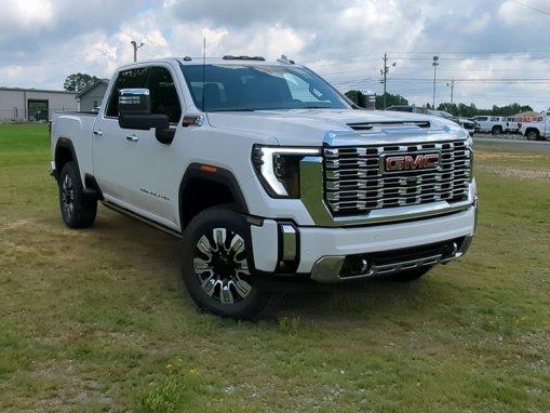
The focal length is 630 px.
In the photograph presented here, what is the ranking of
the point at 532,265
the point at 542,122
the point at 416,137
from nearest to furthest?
the point at 416,137 → the point at 532,265 → the point at 542,122

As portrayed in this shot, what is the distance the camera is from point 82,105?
58.5 metres

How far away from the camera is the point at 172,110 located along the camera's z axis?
17.9 feet

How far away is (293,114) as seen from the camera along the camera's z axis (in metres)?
4.88

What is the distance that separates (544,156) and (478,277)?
2066cm

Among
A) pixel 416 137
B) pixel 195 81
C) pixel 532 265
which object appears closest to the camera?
pixel 416 137

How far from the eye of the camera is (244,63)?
5916 millimetres

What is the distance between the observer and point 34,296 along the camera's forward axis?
5134 mm

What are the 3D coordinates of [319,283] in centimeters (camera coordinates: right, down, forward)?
(30, 52, 427)

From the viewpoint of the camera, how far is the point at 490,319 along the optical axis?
482 centimetres

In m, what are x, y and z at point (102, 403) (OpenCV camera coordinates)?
(-0.92, 1.05, 3.36)

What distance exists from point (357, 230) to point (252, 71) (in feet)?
7.44

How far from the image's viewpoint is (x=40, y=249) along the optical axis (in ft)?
22.3

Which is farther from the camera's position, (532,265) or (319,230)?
(532,265)

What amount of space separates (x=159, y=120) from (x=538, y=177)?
42.3 ft

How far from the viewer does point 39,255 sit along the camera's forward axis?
21.4 feet

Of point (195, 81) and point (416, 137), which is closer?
point (416, 137)

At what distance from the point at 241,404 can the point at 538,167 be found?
18.2 metres

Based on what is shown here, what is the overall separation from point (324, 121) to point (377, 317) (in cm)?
157

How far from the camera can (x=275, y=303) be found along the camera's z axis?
491 cm

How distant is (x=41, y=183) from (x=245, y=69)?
8066mm

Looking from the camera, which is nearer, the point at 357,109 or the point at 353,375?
the point at 353,375

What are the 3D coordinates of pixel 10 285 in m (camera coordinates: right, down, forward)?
(-2.28, 0.68, 5.41)
